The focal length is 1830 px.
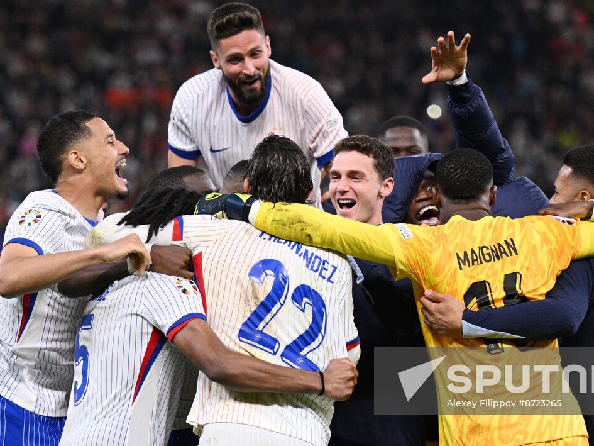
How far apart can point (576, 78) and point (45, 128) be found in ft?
126

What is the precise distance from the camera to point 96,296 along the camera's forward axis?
26.9 feet

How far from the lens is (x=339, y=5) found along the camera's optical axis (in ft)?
164

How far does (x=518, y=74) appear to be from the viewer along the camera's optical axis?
154 ft

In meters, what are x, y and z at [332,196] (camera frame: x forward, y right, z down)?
(9.70, 0.19, -0.14)

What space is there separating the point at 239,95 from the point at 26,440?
359cm

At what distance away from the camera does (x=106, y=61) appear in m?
46.1

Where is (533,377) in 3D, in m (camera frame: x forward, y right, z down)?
(8.13, 1.05, 0.69)

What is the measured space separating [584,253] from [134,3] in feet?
137

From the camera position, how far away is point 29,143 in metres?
40.3

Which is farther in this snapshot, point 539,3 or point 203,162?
point 539,3

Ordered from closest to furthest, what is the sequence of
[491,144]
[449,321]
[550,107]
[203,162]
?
[449,321]
[491,144]
[203,162]
[550,107]

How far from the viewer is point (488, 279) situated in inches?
319

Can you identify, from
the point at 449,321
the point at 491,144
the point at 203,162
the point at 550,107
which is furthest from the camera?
the point at 550,107

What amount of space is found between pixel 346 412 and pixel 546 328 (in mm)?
1305

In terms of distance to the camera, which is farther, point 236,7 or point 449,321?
point 236,7

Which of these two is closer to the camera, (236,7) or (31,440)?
(31,440)

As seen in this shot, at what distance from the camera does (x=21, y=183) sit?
38933mm

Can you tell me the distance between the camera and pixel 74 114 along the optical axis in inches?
371

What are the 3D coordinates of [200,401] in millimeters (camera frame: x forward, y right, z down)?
(7750, -408, 751)

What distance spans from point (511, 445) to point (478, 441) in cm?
15

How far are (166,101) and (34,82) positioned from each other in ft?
10.5

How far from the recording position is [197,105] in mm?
12029
